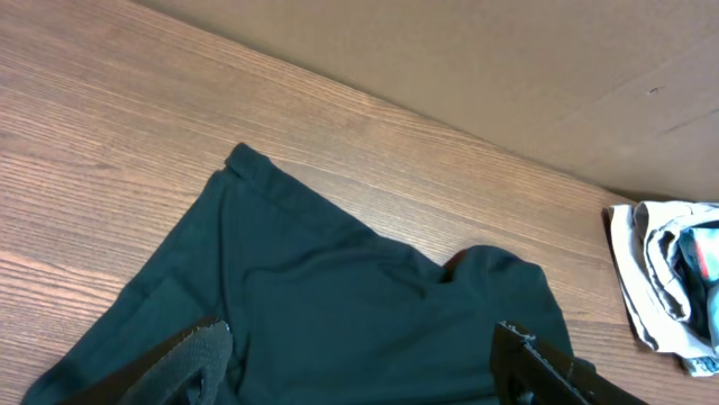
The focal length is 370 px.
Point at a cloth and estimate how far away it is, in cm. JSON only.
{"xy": [647, 226], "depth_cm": 60.3}
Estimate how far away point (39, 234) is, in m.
0.375
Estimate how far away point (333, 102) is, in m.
0.572
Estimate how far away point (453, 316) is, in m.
0.489
